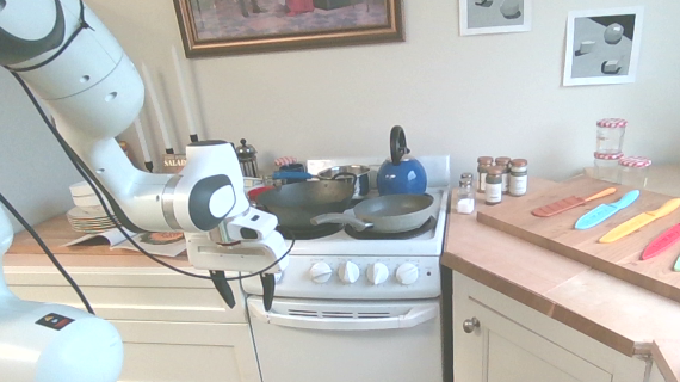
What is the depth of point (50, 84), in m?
0.502
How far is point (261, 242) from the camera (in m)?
0.846
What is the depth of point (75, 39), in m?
0.491
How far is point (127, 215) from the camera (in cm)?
74.0
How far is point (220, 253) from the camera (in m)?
0.893
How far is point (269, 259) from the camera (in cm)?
87.1
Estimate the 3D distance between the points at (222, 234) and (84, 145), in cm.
28.1
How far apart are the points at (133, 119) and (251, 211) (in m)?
0.311
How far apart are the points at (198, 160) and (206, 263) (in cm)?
23.9
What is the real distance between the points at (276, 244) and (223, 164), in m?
0.170
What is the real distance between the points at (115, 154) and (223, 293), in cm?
35.8
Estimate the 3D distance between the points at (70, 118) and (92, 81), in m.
0.059
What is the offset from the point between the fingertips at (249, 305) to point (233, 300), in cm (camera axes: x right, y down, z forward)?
-3.8, -0.8, 1.0
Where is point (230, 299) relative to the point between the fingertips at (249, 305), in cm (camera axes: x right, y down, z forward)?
-4.0, -1.2, 0.1
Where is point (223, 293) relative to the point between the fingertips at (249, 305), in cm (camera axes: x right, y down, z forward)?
-5.0, -2.6, -1.3
